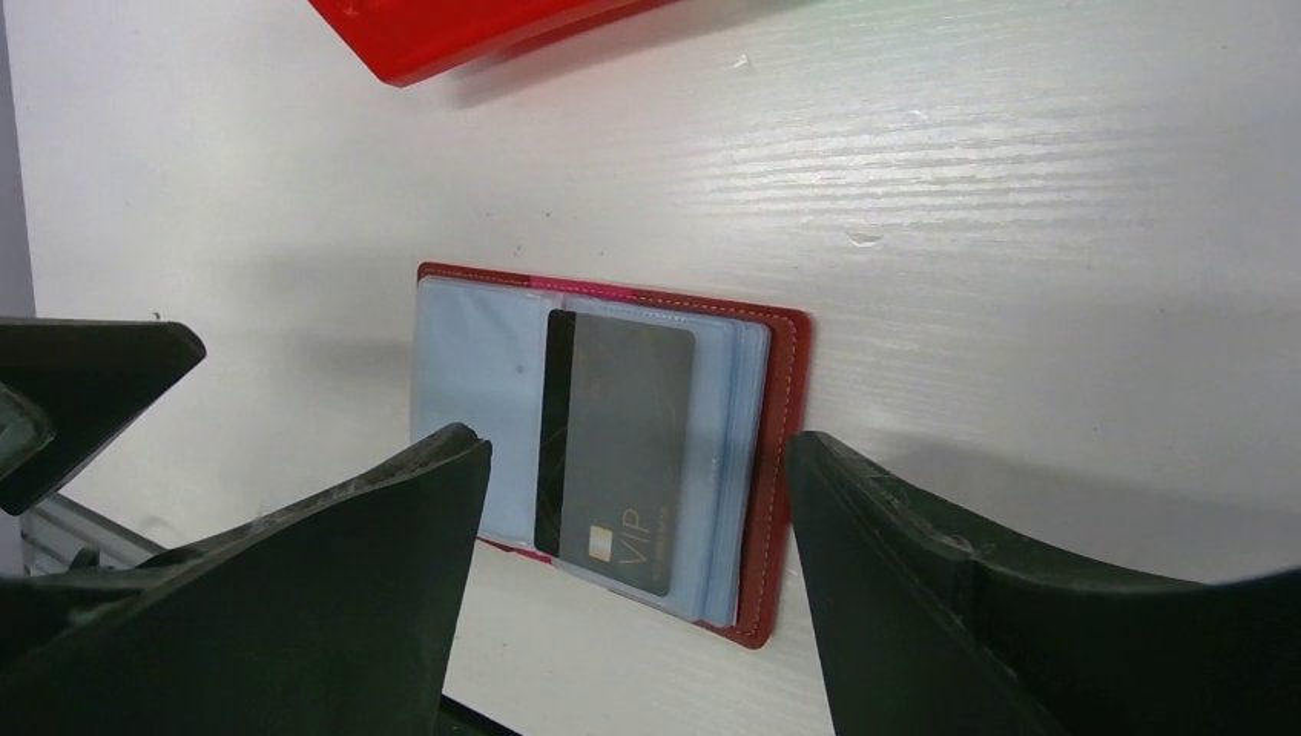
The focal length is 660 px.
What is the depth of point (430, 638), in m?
0.112
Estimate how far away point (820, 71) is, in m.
0.179
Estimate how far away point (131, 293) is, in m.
0.401
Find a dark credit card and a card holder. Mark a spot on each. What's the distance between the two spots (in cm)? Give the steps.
Dark credit card: pixel (615, 384), depth ≈ 21.4 cm
Card holder: pixel (643, 333), depth ≈ 20.7 cm
Offset across the image ≈ 1.8 cm
Depth offset = 21.4 - 20.7 = 0.7 cm
Straight-line distance = √(offset across the image² + depth offset²) = √(1.8² + 0.7²) = 1.9 cm
